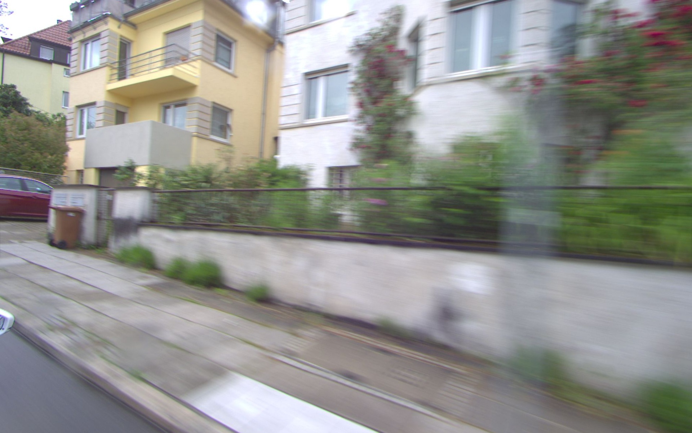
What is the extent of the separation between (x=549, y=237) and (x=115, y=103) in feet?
60.5

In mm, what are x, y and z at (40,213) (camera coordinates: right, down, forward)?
(-9726, -404, 11258)

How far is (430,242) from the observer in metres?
4.22

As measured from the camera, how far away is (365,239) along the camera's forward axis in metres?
4.48

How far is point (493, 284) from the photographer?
3732 mm

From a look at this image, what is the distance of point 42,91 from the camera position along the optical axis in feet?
118

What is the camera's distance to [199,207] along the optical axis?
6.53m

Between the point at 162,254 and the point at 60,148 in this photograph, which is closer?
the point at 162,254

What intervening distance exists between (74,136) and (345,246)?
1850 cm

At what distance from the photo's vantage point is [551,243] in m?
3.71

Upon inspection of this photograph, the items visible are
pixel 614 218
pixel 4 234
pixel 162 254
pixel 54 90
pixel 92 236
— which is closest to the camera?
pixel 614 218

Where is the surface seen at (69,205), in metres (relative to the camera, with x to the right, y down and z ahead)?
(-6.77, -0.49, 8.66)

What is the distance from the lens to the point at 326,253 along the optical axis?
477cm

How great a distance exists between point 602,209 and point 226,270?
503cm

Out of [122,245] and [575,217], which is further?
[122,245]

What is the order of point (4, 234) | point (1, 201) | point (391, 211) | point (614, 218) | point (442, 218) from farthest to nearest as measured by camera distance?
point (1, 201) > point (4, 234) > point (391, 211) > point (442, 218) > point (614, 218)

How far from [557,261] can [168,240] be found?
612 cm

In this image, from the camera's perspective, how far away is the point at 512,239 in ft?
12.8

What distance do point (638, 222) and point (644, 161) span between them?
1.06 m

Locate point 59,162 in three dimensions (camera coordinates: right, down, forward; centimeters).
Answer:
(-1185, -250, 1462)

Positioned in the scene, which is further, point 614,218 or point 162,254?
point 162,254

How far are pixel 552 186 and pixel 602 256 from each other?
0.82m

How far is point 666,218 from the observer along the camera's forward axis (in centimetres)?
328
